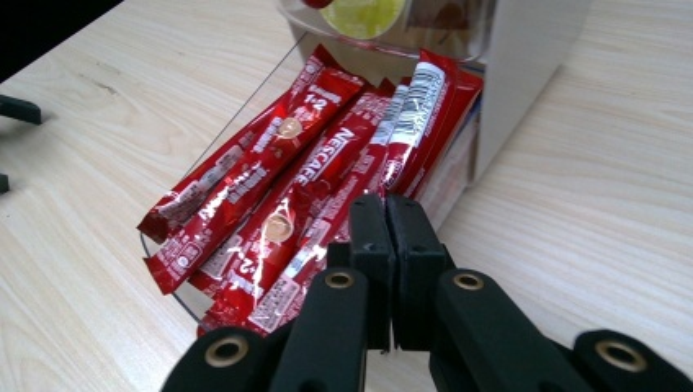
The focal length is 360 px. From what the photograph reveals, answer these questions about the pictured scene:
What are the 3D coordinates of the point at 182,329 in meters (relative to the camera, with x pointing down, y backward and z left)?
(0.082, -0.218, 0.101)

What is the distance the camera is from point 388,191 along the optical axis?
0.12m

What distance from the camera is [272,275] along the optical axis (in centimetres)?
16.5

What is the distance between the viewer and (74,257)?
0.883 ft

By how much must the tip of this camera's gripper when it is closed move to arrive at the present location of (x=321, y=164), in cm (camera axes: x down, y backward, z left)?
(-2.5, -6.8, 2.1)

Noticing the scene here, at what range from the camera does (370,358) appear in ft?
0.61

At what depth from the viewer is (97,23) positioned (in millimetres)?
498

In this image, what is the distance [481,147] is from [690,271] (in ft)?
0.40

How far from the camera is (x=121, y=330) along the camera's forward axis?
22.6cm

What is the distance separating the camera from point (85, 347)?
0.740 feet

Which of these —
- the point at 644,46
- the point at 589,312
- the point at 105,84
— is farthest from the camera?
the point at 105,84

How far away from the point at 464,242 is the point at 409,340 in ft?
0.47

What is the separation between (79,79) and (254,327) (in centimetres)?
43.4

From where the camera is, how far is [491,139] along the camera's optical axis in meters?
0.19

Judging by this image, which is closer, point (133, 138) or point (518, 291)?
point (518, 291)

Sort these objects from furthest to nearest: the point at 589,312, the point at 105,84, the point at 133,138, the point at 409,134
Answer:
1. the point at 105,84
2. the point at 133,138
3. the point at 589,312
4. the point at 409,134

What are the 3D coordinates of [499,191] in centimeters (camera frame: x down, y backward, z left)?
(-0.3, -22.4, -9.8)

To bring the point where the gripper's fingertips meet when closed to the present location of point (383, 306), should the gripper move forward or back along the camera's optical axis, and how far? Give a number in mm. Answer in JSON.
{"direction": "back", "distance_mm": 34}

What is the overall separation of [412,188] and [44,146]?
409mm

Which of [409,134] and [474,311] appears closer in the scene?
[474,311]

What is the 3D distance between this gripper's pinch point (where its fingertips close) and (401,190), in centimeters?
1.6

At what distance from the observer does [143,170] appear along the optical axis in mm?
306

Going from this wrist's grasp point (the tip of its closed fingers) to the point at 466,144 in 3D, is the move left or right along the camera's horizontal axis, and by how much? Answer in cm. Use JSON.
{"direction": "right", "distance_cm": 5.0}

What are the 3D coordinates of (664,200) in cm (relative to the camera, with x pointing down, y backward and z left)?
(0.2, -19.9, -18.1)

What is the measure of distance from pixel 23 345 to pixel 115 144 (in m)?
0.18

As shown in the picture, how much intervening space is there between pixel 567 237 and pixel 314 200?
144mm

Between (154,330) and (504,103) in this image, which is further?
(154,330)
